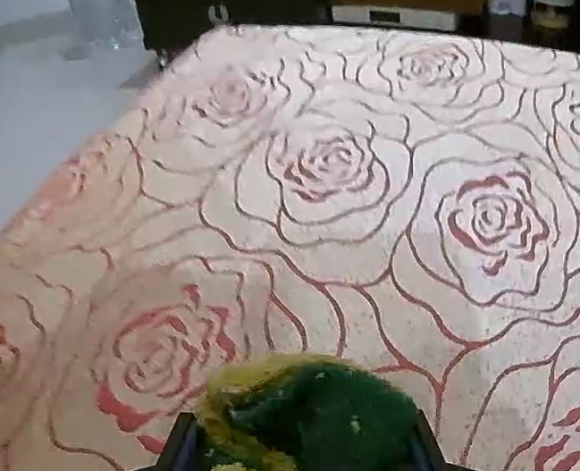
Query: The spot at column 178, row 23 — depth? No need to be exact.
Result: 1.33m
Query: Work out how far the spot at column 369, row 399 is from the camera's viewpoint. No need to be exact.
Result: 0.10m
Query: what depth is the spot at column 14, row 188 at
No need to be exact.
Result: 1.14m
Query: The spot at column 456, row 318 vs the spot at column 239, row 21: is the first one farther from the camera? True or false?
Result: false
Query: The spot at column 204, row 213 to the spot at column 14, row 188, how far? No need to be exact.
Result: 1.03m
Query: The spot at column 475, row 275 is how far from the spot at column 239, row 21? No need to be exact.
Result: 1.20m
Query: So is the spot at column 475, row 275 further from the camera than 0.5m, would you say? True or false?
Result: false
